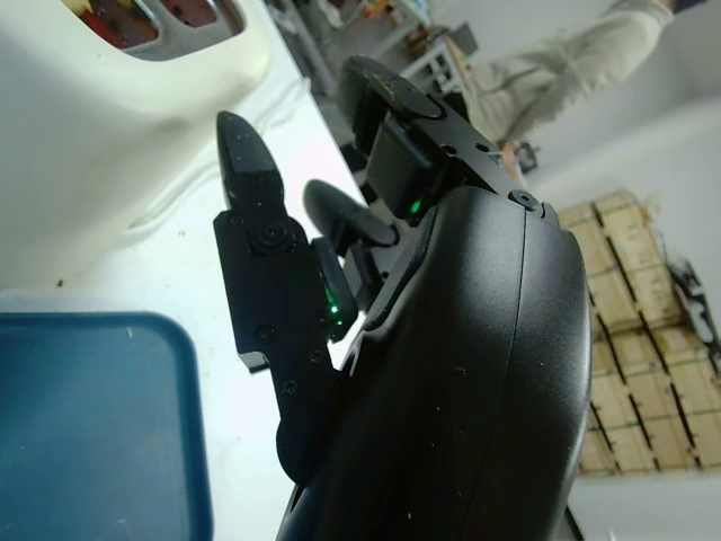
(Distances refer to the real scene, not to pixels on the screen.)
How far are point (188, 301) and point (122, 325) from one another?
51 millimetres

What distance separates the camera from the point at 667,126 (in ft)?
9.774

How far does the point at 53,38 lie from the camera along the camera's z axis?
0.258ft

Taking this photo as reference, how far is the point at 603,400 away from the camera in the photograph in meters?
3.194

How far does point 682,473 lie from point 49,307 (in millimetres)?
4352

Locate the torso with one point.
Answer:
[563,62]

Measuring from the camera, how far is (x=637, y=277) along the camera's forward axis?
10.108ft

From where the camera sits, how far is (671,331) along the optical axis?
113.99 inches

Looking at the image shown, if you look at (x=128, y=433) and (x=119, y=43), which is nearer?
(x=119, y=43)

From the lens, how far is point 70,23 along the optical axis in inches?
3.26

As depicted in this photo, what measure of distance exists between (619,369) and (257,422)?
12.873 ft

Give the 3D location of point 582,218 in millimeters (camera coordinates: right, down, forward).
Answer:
(2303, -481, 3365)

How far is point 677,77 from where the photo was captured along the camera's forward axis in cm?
292.6

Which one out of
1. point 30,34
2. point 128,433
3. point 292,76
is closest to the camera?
point 30,34

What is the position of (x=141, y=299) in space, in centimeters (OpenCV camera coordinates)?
(-14.4, 2.2, 23.2)

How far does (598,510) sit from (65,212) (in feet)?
14.892

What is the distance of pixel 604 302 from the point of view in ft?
10.596

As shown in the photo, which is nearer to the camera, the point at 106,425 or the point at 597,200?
the point at 106,425
